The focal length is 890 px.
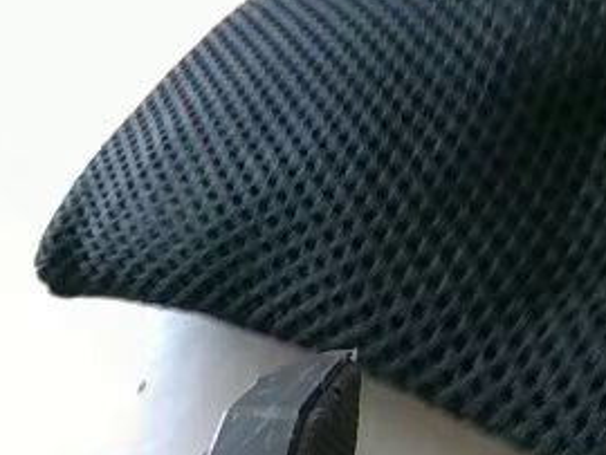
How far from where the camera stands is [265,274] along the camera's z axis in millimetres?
152

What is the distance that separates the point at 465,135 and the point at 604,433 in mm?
51

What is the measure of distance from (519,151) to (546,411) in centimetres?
4.0

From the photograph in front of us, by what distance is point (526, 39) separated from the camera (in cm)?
13.4

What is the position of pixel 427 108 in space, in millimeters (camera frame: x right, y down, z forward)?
(19, -18, 137)

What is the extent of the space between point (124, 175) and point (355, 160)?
64 millimetres

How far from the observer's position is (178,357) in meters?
0.178

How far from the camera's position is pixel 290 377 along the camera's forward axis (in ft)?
0.317

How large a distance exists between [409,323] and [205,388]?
56 mm

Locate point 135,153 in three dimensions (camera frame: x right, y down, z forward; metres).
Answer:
(-0.033, -0.015, 0.192)

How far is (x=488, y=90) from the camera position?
13.2 centimetres

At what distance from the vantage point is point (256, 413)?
8.3 cm

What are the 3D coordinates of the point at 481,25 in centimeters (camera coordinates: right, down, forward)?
(2.8, -3.2, 14.2)

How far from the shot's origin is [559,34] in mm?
131

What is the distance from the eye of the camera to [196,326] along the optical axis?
0.181 meters

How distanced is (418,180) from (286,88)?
4.7 centimetres

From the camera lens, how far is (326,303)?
142mm

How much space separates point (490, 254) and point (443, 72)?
0.032 meters
